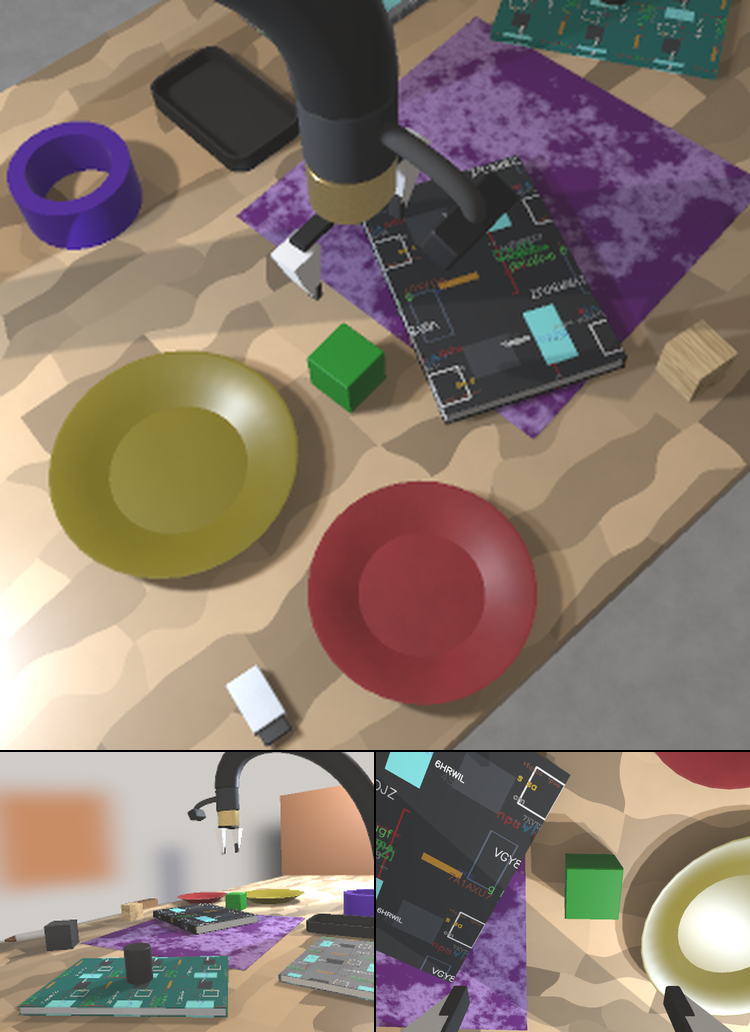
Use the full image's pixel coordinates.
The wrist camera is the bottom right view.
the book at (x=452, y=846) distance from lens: 22.6 centimeters
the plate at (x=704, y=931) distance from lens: 27.3 centimeters
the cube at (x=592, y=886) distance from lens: 21.2 centimeters
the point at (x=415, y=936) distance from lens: 25.8 centimeters
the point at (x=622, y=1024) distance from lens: 32.4 centimeters
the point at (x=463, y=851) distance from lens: 22.7 centimeters
